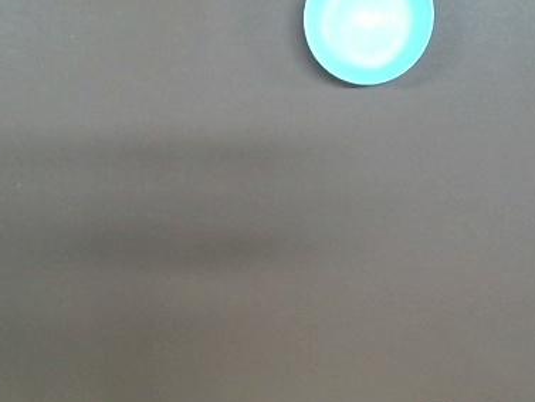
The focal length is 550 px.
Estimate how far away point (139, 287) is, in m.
0.645
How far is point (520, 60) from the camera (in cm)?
55.0
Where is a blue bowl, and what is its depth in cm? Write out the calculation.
Position in the image: (369, 6)
Edge pixels: (304, 17), (433, 17)
Apparent span = 433 − 304 = 129 px
Actual span ≈ 12.4 cm
Depth = focal length × actual span ÷ apparent span = 550 × 12.4 ÷ 129 = 52.9 cm
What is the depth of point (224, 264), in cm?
63.0
